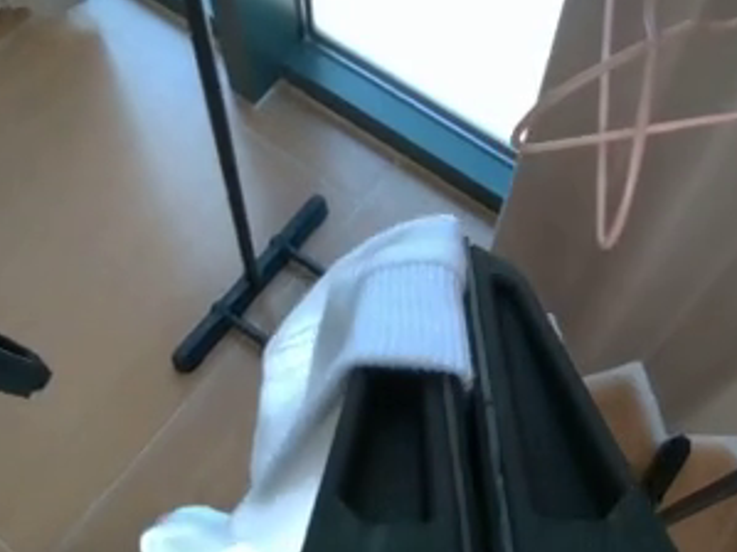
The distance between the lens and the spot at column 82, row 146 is 158 centimetres.
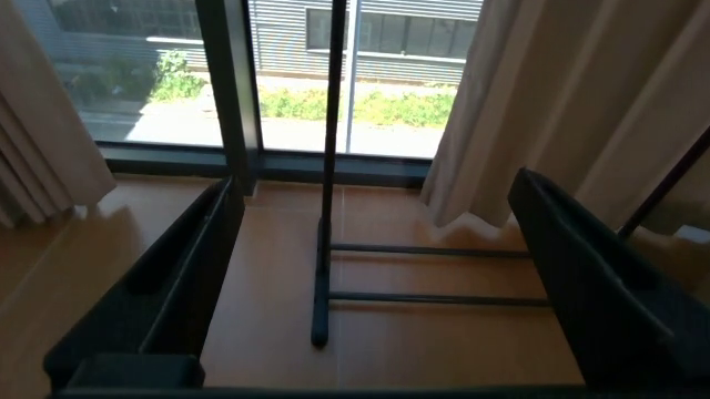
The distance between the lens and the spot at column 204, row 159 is 122 centimetres.
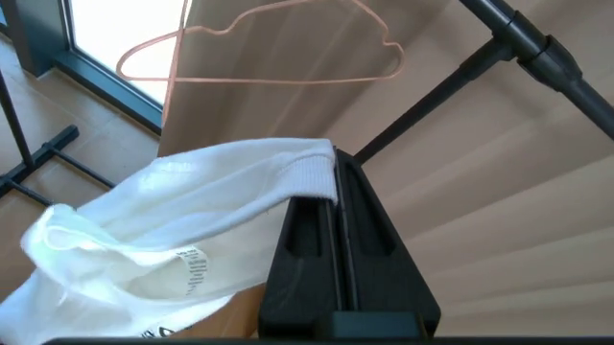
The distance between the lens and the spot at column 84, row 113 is 124 centimetres.
